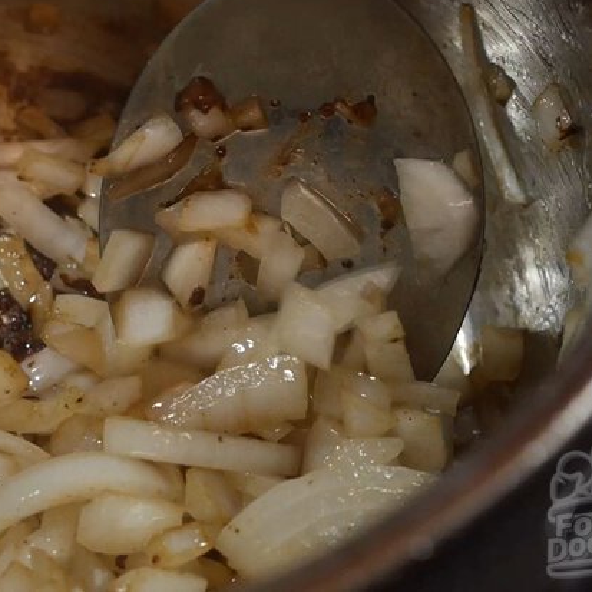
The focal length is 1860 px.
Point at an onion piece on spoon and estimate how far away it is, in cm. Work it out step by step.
Position in the image: (436, 212)
Edges: (419, 159), (452, 265)
Span in pixels = sqrt((452 - 419)^2 + (265 - 159)^2) = 111 px
True span ≈ 2.0 cm
Depth = focal length * true span / span in pixels = 1860 * 2.0 / 111 = 33.5 cm
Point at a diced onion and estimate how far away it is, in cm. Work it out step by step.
Position in the image: (311, 516)
Edges: (221, 552), (422, 472)
Span in pixels = sqrt((422 - 221)^2 + (552 - 472)^2) = 216 px
True span ≈ 3.5 cm
Depth = focal length * true span / span in pixels = 1860 * 3.5 / 216 = 30.1 cm
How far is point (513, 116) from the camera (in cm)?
35.3
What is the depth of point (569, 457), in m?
0.25
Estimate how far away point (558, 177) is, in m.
0.34
